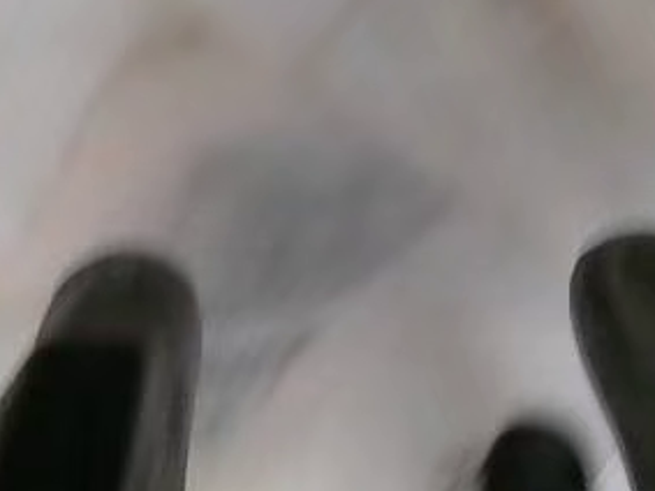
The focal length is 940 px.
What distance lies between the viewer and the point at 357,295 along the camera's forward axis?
65.1 cm

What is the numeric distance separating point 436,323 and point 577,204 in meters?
0.122

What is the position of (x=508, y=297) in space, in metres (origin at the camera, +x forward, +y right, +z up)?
(0.635, 0.118, -0.034)

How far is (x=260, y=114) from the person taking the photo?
66.7cm

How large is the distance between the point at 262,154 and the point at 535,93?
0.192m

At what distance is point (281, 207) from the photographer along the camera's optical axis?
66.2cm

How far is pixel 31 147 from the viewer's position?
2.286 feet

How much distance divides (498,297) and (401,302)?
0.213 feet

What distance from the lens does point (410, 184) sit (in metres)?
0.648

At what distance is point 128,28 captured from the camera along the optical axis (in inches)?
27.04

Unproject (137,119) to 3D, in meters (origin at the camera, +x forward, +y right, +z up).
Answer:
(0.681, -0.142, 0.093)

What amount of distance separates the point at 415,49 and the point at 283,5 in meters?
0.100

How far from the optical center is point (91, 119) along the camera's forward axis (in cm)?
68.7

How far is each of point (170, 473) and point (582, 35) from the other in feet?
1.990

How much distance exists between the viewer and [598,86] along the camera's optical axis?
0.631m

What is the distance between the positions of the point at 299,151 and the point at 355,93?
56mm

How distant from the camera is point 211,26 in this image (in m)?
0.675

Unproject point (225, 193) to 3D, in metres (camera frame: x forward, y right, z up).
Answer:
(0.668, -0.075, 0.038)
